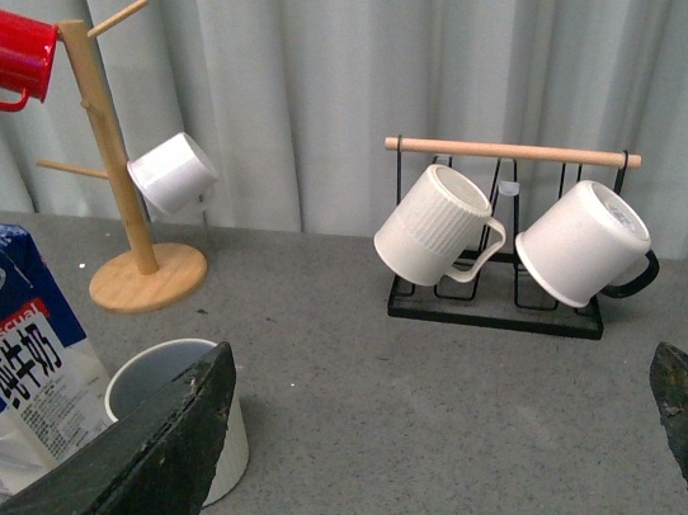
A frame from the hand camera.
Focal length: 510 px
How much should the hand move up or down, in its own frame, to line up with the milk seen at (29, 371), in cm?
14.7 cm down

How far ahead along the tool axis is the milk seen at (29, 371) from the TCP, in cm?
about 14.3 cm

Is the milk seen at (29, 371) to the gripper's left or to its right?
left

